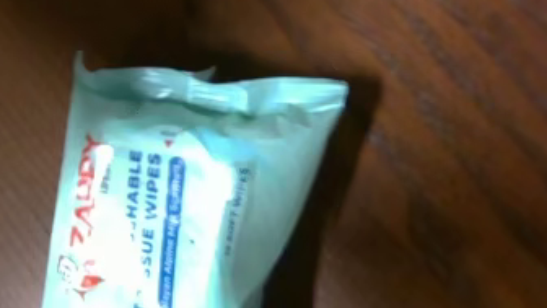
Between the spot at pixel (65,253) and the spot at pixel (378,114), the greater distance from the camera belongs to the spot at pixel (378,114).
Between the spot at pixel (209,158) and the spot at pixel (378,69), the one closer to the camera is the spot at pixel (209,158).
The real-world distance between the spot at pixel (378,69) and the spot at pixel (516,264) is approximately 6.2 cm.
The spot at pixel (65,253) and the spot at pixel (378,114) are 9.3 cm apart.
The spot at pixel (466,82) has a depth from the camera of 15.1 cm.
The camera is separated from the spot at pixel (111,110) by 13.3 cm.
